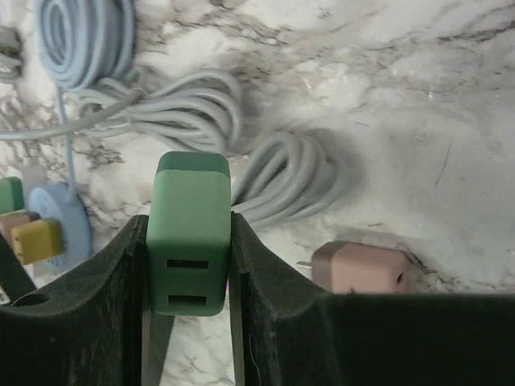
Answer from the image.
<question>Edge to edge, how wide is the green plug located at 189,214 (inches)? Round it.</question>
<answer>1</answer>
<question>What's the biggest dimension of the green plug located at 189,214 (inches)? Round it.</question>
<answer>2</answer>
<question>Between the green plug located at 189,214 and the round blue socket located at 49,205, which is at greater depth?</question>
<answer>round blue socket</answer>
